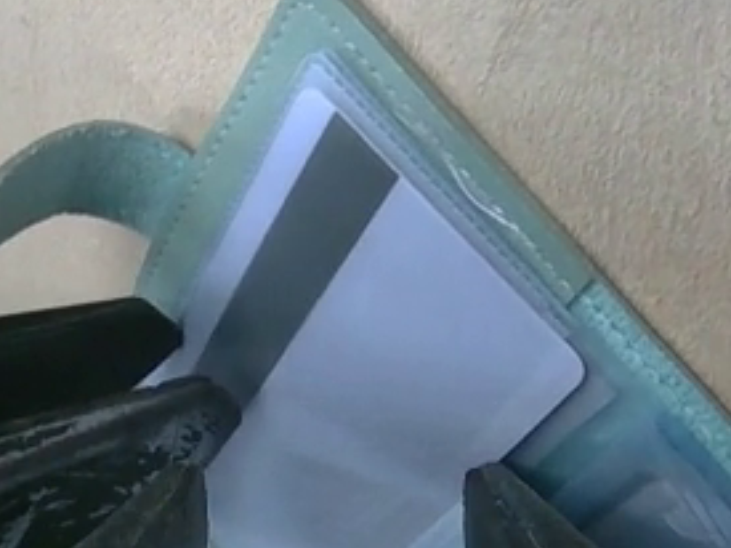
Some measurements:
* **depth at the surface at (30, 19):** 191 mm
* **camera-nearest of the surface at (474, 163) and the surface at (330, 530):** the surface at (474, 163)
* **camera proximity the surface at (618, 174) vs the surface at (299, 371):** the surface at (618, 174)
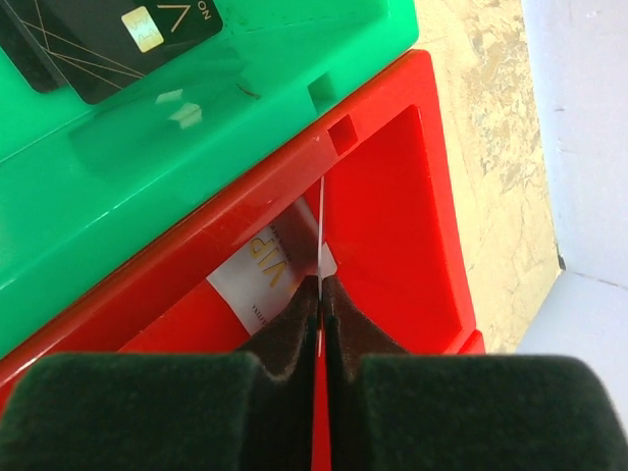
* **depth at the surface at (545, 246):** 422 mm
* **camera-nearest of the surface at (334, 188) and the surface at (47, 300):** the surface at (47, 300)
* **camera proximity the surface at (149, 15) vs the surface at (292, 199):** the surface at (292, 199)
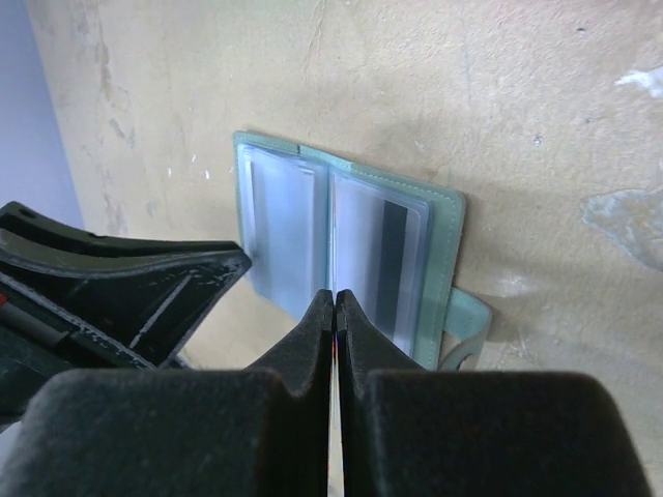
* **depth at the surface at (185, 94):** 293 mm
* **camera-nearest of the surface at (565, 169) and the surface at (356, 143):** the surface at (565, 169)
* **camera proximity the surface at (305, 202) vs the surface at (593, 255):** the surface at (593, 255)
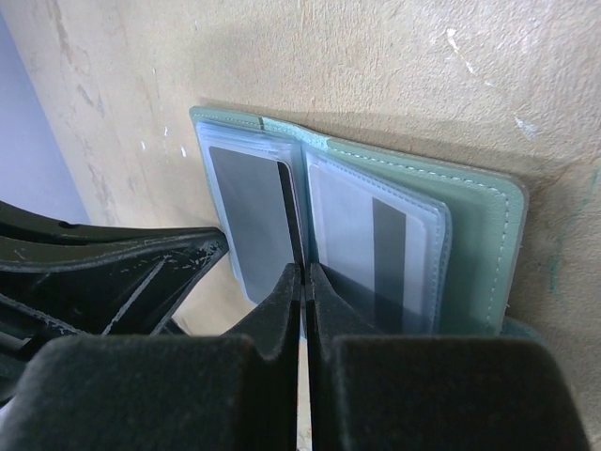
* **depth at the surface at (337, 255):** 131 mm
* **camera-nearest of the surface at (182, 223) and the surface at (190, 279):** the surface at (190, 279)
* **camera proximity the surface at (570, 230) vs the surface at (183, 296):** the surface at (570, 230)
